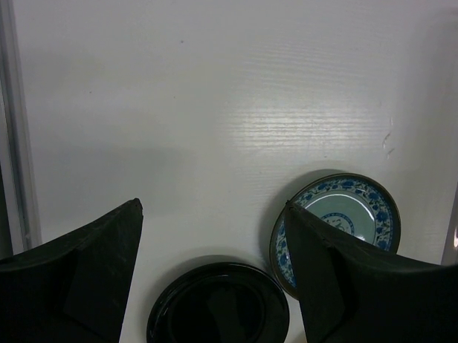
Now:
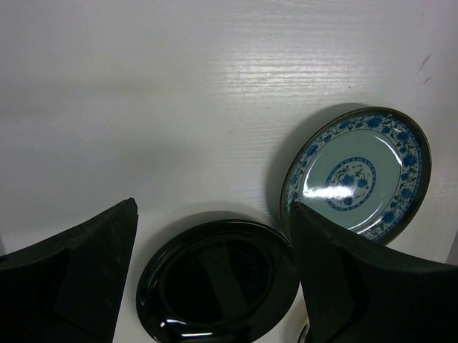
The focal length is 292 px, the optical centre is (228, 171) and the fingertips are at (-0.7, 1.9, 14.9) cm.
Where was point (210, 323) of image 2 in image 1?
out of view
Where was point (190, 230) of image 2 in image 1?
[195, 270]
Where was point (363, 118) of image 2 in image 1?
[338, 181]
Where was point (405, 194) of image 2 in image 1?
[381, 245]
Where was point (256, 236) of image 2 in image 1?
[251, 280]
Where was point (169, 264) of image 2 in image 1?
[176, 300]
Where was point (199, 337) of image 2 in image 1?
out of view
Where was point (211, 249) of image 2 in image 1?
[212, 290]
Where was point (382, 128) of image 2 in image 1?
[355, 189]
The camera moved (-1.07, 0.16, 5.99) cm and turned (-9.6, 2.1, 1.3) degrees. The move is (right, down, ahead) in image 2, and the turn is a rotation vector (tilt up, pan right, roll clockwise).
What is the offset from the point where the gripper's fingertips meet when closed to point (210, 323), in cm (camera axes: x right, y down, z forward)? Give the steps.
Same point in image 1: out of view, so can't triangulate
Depth ≈ 27.6 cm
Right of the camera = (x - centre x) · depth / focal length = (210 - 228) · 27.6 / 292 = -1.7 cm
Down from the camera = (y - centre y) · depth / focal length = (323 - 171) · 27.6 / 292 = 14.4 cm
From the fingertips = (right, down, depth) - fingertips = (-1.7, 14.4, 27.6) - (-0.7, 1.9, 14.9) = (-1.0, 12.5, 12.7) cm
Between the fingers? no
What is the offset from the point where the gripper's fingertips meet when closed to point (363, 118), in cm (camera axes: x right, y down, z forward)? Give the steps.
Same point in image 1: (338, 181)
Lens distortion: small
With the camera's turn undone = (338, 181) rotated by (9.6, -2.1, -1.3) degrees = (326, 130)
Disparity in x = 326 - 363 = -37 px
Pixels from centre = 326 - 228 = 98 px
Depth = (focal length · move right - pixels from centre · move ahead) / disparity = (292 · (-1.07) - 98 · 5.99) / (-37) = (-312.44 - 587.02) / (-37) = -899.46 / (-37) = 24.3 cm
Right of the camera ≈ 11.4 cm
Down from the camera ≈ -4.5 cm
From the fingertips = (right, down, depth) - fingertips = (11.4, -4.5, 24.3) - (-0.7, 1.9, 14.9) = (12.1, -6.4, 9.4) cm
Between the fingers? no
